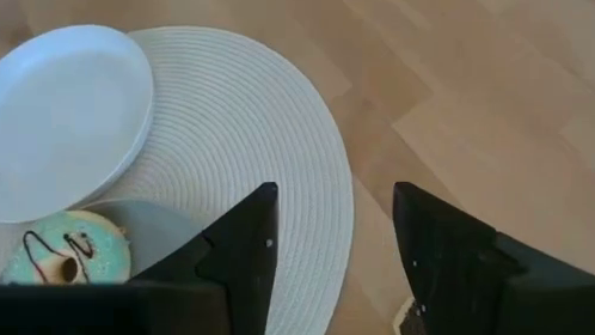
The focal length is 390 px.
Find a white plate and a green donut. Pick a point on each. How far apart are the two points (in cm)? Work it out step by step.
White plate: at (51, 120), depth ≈ 36.6 cm
Green donut: at (66, 255), depth ≈ 26.9 cm
Difference in the image plane ≈ 12.3 cm
Depth difference = 36.6 - 26.9 = 9.7 cm
Distance = sqrt(difference in the image plane^2 + depth difference^2) = sqrt(12.3^2 + 9.7^2) = 15.7 cm
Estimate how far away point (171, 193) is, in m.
0.319
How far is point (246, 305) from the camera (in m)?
0.068
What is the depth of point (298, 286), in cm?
27.4
